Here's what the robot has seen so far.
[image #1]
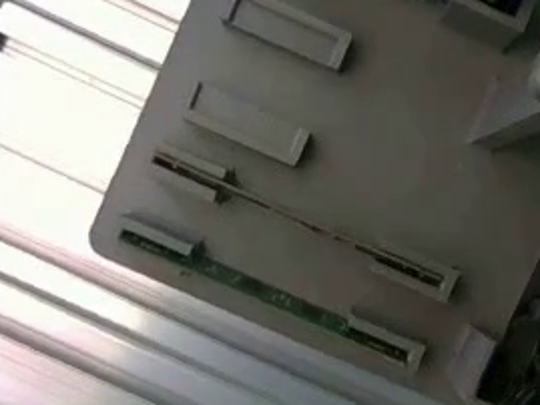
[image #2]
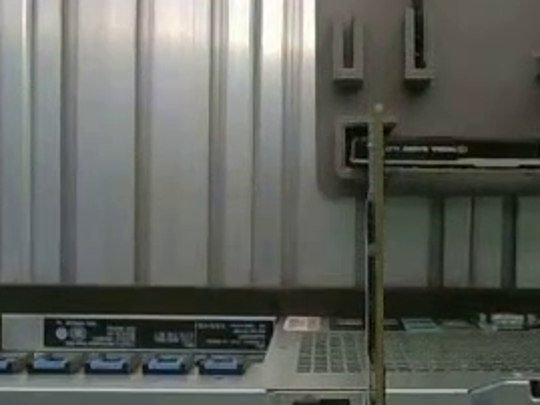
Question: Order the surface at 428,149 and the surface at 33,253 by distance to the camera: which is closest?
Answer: The surface at 428,149

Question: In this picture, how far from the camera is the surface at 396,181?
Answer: 410 mm

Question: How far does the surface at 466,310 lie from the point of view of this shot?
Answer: 404 mm

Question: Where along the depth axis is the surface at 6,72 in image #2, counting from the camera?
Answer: 435 mm

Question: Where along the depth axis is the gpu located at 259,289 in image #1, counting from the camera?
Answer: 353 mm

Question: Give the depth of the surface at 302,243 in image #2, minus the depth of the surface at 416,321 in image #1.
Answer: 67 mm

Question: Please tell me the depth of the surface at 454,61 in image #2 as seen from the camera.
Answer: 408 mm

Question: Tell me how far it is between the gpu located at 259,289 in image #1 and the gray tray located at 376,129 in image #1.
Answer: 90 mm

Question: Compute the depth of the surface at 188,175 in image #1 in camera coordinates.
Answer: 349 mm

